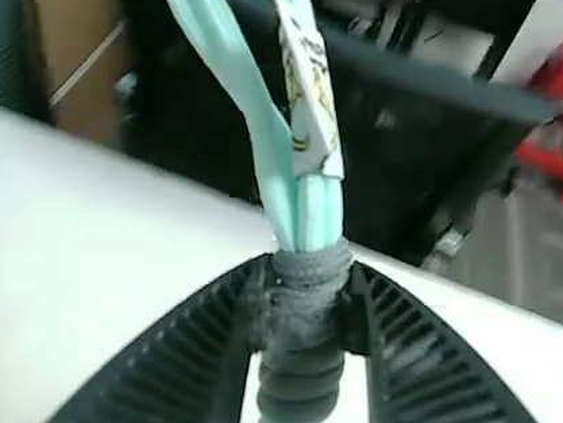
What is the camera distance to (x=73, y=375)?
0.440 metres

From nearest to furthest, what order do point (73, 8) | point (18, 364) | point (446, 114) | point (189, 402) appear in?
point (189, 402) < point (18, 364) < point (446, 114) < point (73, 8)

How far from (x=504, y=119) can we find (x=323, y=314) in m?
0.469

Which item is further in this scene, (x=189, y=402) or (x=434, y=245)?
(x=434, y=245)

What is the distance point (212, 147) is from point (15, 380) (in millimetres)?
380

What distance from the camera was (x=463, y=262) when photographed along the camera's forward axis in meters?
1.754

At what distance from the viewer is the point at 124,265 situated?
1.674 feet

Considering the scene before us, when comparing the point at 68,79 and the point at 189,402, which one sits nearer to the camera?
the point at 189,402

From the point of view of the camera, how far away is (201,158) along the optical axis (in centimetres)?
76.0

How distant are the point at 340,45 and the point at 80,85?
0.951 metres

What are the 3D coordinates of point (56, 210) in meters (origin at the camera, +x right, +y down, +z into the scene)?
(-0.188, -0.002, 0.529)

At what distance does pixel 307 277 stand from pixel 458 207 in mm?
605

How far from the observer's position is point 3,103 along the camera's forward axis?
126.8cm

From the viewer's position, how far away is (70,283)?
0.488 metres

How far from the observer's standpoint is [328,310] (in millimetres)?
131

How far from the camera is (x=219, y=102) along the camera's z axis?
69.3 cm

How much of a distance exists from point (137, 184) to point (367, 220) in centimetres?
32.9

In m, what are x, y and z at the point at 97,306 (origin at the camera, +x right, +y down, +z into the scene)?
(-0.138, 0.071, 0.481)

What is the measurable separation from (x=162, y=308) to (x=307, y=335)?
1.242 ft

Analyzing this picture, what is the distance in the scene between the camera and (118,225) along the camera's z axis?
0.536m

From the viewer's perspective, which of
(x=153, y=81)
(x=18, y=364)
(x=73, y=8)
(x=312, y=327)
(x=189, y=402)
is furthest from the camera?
(x=73, y=8)

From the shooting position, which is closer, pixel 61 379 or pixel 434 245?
pixel 61 379

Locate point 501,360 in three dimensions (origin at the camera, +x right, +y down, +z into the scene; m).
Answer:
(0.198, 0.134, 0.545)
